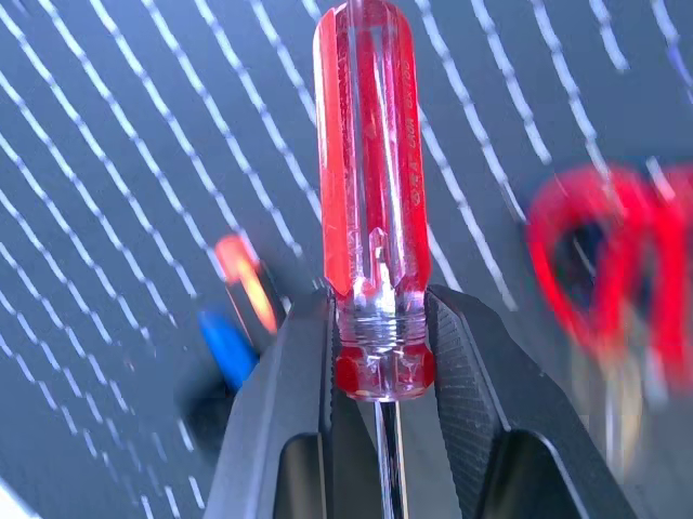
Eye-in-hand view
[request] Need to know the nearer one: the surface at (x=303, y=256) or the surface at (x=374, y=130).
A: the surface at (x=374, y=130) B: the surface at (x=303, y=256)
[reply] A
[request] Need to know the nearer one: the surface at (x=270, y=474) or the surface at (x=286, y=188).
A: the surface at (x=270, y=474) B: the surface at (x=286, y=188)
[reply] A
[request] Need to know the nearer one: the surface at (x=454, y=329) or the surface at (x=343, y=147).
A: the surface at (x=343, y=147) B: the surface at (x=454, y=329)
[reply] B
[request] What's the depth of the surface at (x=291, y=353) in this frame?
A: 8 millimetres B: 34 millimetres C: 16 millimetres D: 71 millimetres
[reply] D
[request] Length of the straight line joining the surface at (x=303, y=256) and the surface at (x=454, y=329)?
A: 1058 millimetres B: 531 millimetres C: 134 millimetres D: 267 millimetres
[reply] C
